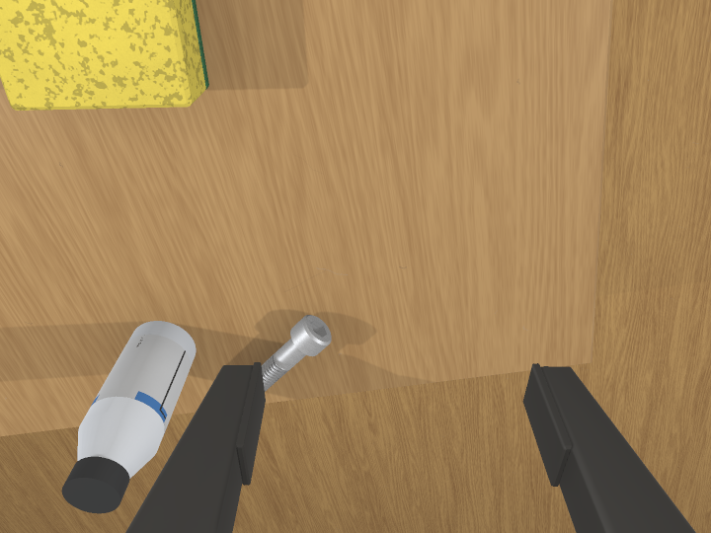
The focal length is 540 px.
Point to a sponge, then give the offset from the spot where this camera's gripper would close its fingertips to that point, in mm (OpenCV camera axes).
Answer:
[101, 53], offset (-125, -125, 114)

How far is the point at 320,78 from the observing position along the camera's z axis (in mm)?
286

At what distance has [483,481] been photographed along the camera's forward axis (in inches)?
56.83

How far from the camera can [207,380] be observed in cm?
40.2

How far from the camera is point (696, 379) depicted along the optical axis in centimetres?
124.2

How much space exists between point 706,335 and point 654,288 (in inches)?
7.49

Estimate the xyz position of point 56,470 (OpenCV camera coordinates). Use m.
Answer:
(-0.797, 0.544, 1.444)

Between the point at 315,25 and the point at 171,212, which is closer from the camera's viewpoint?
the point at 315,25

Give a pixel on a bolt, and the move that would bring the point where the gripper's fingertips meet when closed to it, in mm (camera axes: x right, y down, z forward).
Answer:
[292,350], offset (-51, 28, 229)

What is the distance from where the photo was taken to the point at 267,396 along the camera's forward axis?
41.0cm

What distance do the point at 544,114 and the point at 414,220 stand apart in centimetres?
9.4

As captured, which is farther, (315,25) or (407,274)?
(407,274)

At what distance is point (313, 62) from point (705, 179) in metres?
0.965

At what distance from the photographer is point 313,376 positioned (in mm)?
398

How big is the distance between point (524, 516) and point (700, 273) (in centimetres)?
84.2

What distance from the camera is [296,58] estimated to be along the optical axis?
28.1 cm

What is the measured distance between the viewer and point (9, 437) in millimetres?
1379

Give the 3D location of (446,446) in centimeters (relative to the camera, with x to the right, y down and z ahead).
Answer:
(23.2, 45.7, 137.4)

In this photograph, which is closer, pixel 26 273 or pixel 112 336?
pixel 26 273

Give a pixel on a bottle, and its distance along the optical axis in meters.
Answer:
(129,416), 0.303 meters
